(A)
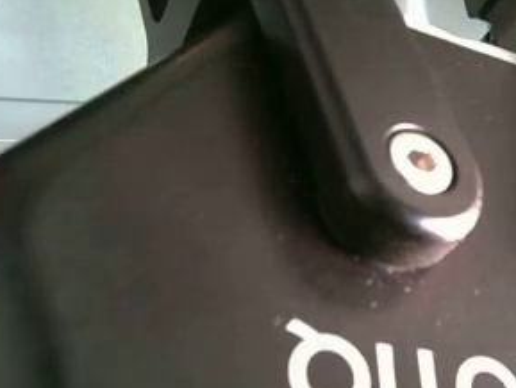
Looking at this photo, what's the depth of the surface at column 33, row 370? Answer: about 6.1 cm
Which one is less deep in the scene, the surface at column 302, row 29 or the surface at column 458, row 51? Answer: the surface at column 302, row 29
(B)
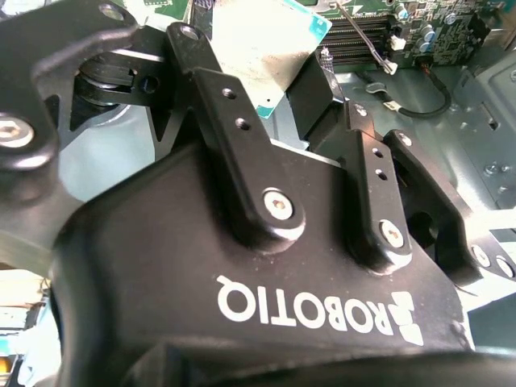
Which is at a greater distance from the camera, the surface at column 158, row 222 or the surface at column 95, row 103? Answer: the surface at column 95, row 103
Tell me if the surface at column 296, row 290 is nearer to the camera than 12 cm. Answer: yes
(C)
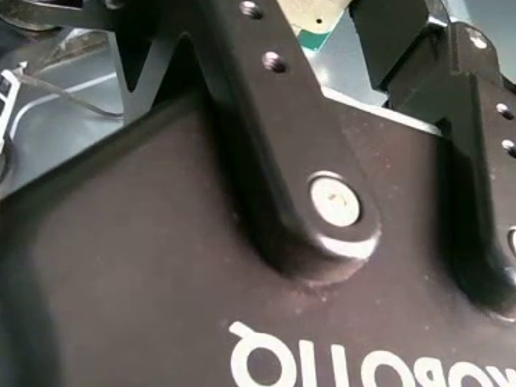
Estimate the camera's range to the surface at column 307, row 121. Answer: about 8.0 cm
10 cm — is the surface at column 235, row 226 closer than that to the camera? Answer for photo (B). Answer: yes
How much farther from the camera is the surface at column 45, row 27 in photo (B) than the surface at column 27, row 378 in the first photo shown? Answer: 2.0 cm
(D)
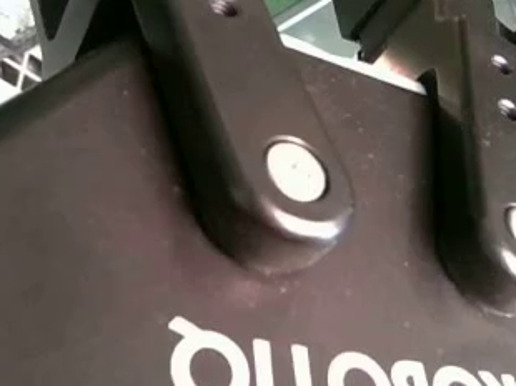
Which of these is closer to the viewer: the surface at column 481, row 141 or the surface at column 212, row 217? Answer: the surface at column 212, row 217
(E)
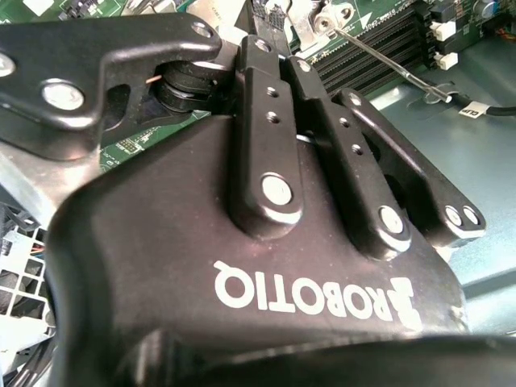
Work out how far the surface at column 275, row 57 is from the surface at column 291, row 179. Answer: about 6.9 cm
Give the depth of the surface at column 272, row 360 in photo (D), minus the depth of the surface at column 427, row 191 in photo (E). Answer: -4.0 cm
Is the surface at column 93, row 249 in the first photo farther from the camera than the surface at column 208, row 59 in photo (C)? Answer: no
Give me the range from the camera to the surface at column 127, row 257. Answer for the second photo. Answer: about 6.0 cm
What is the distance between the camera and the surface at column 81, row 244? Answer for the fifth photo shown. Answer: about 6.1 cm
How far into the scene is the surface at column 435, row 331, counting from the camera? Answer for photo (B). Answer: about 7.8 cm
